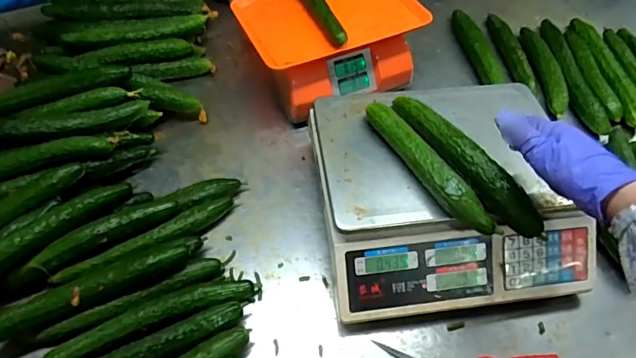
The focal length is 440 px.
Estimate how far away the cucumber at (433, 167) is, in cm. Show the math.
Endpoints: (367, 105), (492, 234)
True span ≈ 21.7 cm
Span in pixels = √((492 - 367)² + (234 - 105)²) = 180 px
Distance from the camera = focal length · true span / span in pixels = 440 · 21.7 / 180 = 53.0 cm
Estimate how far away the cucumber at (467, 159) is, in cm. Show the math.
Endpoints: (410, 97), (541, 237)
True span ≈ 23.3 cm
Span in pixels = √((541 - 410)² + (237 - 97)²) = 192 px
Distance from the camera = focal length · true span / span in pixels = 440 · 23.3 / 192 = 53.4 cm
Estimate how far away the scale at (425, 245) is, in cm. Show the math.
Endpoints: (331, 257), (595, 222)
True span ≈ 36.7 cm
Span in pixels = √((595 - 331)² + (257 - 222)²) = 266 px
Distance from the camera = focal length · true span / span in pixels = 440 · 36.7 / 266 = 60.7 cm
